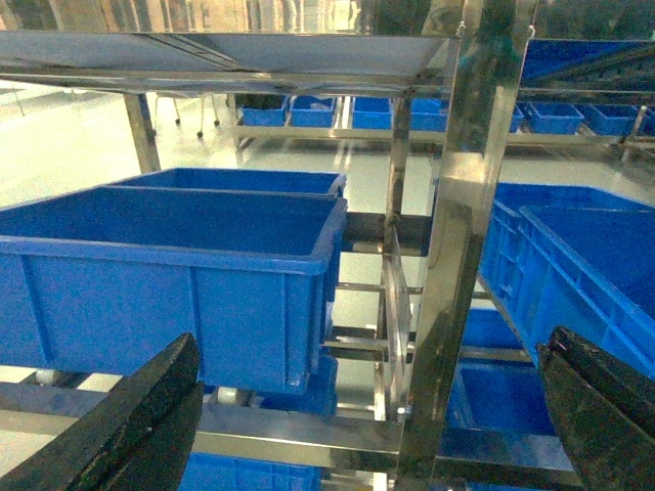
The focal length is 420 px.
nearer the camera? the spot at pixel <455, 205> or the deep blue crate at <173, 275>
The spot at pixel <455, 205> is in front.
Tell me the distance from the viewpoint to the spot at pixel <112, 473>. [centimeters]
Looks like 7 centimeters.
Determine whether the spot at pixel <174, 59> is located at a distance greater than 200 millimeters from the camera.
yes
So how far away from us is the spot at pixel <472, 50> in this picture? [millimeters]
The depth is 230 millimeters.
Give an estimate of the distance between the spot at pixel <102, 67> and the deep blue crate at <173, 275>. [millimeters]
Estimated: 308 millimeters.
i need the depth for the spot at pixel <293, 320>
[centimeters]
44 centimeters, roughly.
